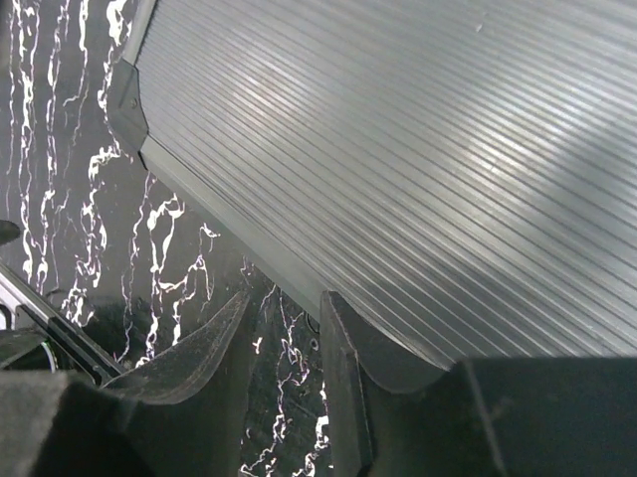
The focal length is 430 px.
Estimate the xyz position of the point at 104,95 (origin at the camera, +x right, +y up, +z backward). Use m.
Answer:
(-0.217, 0.144, -0.421)

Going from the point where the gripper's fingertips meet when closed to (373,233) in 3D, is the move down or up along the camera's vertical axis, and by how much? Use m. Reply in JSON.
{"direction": "up", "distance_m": 0.023}

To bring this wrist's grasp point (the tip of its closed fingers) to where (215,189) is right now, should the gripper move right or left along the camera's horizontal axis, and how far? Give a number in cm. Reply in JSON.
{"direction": "left", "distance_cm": 4.3}

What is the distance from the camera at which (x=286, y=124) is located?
0.659 feet

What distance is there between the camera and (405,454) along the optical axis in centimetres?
6.1

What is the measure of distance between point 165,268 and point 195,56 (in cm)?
24.1

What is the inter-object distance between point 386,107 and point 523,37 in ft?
0.168

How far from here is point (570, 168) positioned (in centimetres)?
14.7

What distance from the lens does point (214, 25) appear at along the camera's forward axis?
212mm

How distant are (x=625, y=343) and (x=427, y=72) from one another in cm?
11.6

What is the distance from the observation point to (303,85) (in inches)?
7.58

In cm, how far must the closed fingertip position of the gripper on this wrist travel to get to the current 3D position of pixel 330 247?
5.3

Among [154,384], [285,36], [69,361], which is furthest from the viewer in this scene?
[69,361]

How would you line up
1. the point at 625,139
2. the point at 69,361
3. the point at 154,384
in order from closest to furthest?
the point at 154,384, the point at 625,139, the point at 69,361

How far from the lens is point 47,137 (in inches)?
19.19

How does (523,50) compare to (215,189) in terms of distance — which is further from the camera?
(215,189)

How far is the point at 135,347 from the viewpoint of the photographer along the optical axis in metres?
0.452

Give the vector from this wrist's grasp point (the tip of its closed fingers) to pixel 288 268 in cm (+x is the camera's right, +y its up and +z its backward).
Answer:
(-0.4, 0.6, -6.0)

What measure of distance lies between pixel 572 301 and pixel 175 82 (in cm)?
21.0

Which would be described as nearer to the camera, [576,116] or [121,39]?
[576,116]

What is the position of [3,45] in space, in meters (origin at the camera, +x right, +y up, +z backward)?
(-0.394, 0.242, -0.511)

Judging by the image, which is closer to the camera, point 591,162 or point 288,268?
point 591,162

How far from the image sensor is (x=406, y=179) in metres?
0.175

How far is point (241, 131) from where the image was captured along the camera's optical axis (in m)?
0.214

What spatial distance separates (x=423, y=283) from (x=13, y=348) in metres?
0.224

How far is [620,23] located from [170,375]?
0.522 ft

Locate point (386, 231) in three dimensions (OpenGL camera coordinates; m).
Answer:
(0.028, 0.003, -0.182)
